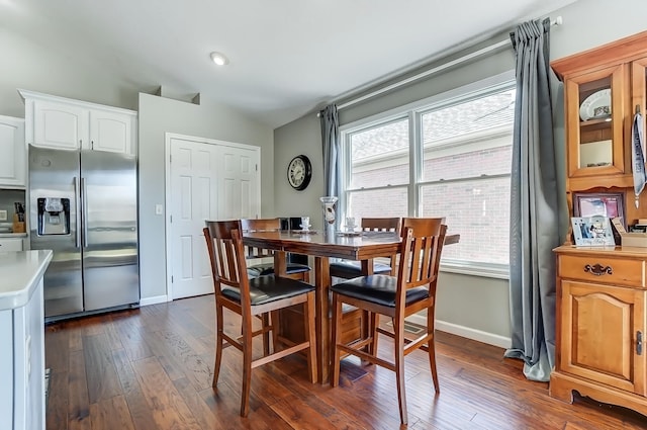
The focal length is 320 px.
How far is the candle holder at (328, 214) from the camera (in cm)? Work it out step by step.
Edge pixels: (330, 196), (327, 228)
Real span ≈ 24.8 cm
Span in pixels = √((330 − 327)² + (228 − 196)²) = 32 px
Distance = focal length × real span / span in pixels = 320 × 24.8 / 32 = 248.0 cm
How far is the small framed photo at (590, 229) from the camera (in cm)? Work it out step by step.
Edge pixels: (572, 231), (613, 232)
Real span ≈ 22.8 cm
Span in pixels = √((613 − 572)² + (232 − 231)²) = 41 px
Distance = focal length × real span / span in pixels = 320 × 22.8 / 41 = 178.0 cm
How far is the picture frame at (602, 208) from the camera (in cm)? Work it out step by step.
Edge pixels: (573, 209), (624, 209)
Real span ≈ 30.8 cm
Span in pixels = 624 − 573 = 51 px
Distance = focal length × real span / span in pixels = 320 × 30.8 / 51 = 193.3 cm
